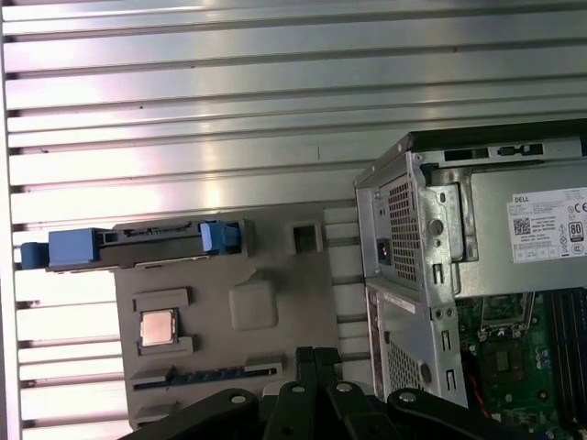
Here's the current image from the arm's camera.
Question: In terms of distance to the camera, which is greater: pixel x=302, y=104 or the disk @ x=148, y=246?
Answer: Pixel x=302, y=104 is farther.

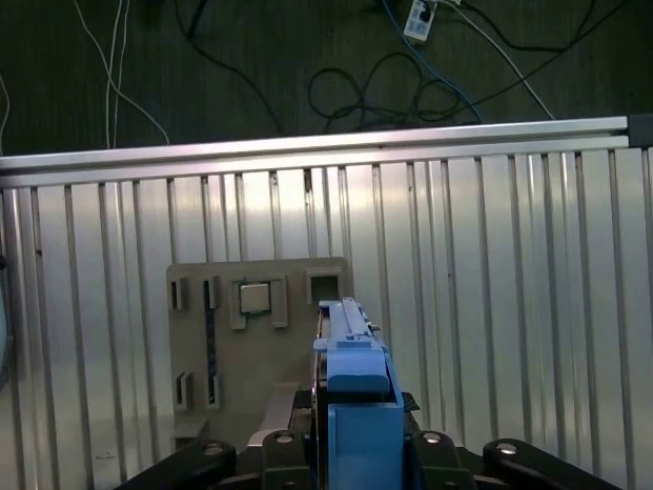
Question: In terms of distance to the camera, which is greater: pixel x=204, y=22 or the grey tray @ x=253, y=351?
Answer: Pixel x=204, y=22 is farther.

